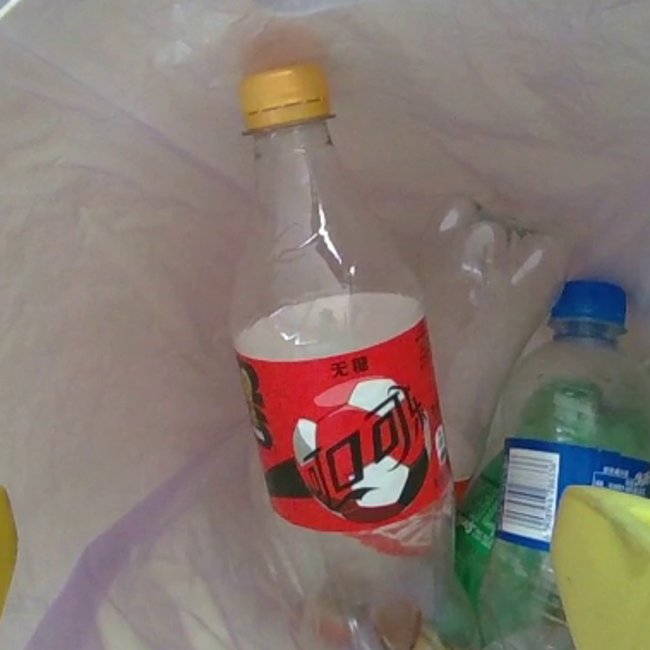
Which piece, left or right, would the yellow cap at <280, 95> land in if the picture were sliced top to bottom at a point between the yellow cap at <280, 95> and the blue-labelled bottle at <580, 407>? -> left
If this photo were mirrored horizontally, which would appear on the left, the blue-labelled bottle at <580, 407> or the yellow cap at <280, 95>? -> the blue-labelled bottle
Plotting raw top-origin pixel (x, y) centers on a standard y-up chart, which point sits nearer the chart's top, the blue-labelled bottle at <580, 407> or the yellow cap at <280, 95>? -> the blue-labelled bottle
If the robot turns its camera a little to the left, does the bin at <583, 52> move toward the middle of the view? -> no
To put the bin at <583, 52> at the image centre by turning the camera, should the camera turn left or right? -> right
